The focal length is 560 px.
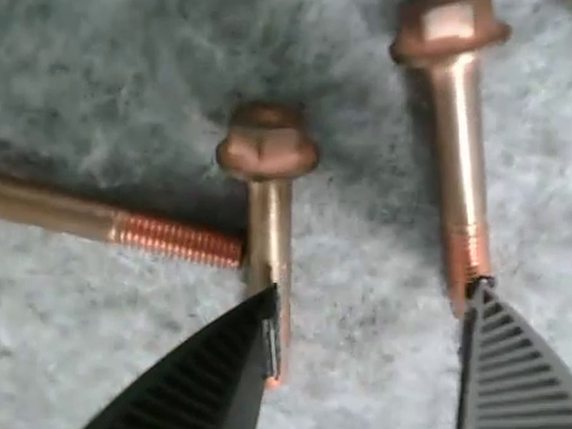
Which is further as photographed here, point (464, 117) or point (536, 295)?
point (536, 295)

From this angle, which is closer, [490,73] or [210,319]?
[490,73]

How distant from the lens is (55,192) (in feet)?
0.400

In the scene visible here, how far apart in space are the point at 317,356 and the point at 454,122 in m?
0.072

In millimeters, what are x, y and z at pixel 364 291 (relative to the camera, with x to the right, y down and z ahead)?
(19, 19, 135)

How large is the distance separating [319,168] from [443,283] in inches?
1.64

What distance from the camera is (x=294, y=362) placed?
0.485 feet

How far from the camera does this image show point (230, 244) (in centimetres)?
12.6

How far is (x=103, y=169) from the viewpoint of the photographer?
4.90 inches

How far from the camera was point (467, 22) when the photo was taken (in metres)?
0.094

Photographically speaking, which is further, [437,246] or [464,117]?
[437,246]

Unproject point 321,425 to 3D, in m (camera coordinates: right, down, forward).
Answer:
(0.010, 0.060, 0.158)

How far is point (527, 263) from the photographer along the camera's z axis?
0.128 metres

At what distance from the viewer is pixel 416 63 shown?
0.100 meters

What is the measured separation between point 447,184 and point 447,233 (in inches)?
0.48

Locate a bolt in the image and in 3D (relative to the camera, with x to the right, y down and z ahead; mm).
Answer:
(271, 228), at (-3, 3, 120)

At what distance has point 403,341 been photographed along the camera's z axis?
14.2 cm
